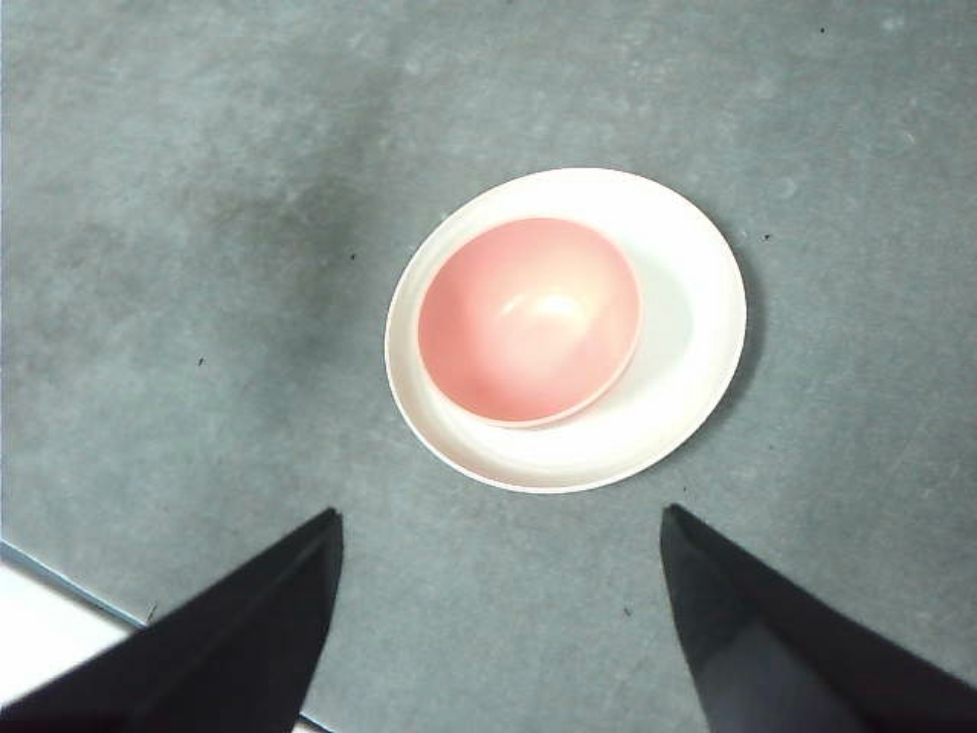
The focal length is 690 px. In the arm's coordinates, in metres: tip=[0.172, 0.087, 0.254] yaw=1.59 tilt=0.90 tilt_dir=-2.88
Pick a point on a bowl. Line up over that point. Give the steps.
Bowl: pixel (530, 313)
Going straight down, the gripper lands at: (647, 660)
Offset right in the picture ≈ -0.049 m
Offset up in the picture ≈ 0.193 m
Picture right, in the arm's axes = (cos(yaw), sin(yaw)) = (cos(1.59), sin(1.59)) = (-0.019, 1.000)
Picture up, in the arm's axes = (-sin(yaw), cos(yaw)) = (-1.000, -0.019)
Move = offset right × picture right + offset up × picture up = -0.049 × (-0.019, 1.000) + 0.193 × (-1.000, -0.019) = (-0.192, -0.053) m
New position = tip + move = (0.172, 0.087) + (-0.192, -0.053) = (-0.020, 0.034) m
Length of the move = √((-0.192)² + (-0.053)²) = 0.199 m
Lined up before moving (within 0.02 m)? 0.199 ≥ 0.02, so no
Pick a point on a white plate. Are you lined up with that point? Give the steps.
White plate: pixel (677, 377)
Going straight down, the gripper lands at: (647, 660)
Offset right in the picture ≈ 0.031 m
Offset up in the picture ≈ 0.139 m
Picture right, in the arm's axes = (cos(yaw), sin(yaw)) = (cos(1.59), sin(1.59)) = (-0.019, 1.000)
Picture up, in the arm's axes = (-sin(yaw), cos(yaw)) = (-1.000, -0.019)
Move = offset right × picture right + offset up × picture up = 0.031 × (-0.019, 1.000) + 0.139 × (-1.000, -0.019) = (-0.140, 0.028) m
New position = tip + move = (0.172, 0.087) + (-0.140, 0.028) = (0.032, 0.115) m
Length of the move = √((-0.140)² + 0.028²) = 0.143 m
Lined up (within 0.02 m)? 0.143 ≥ 0.02, so no
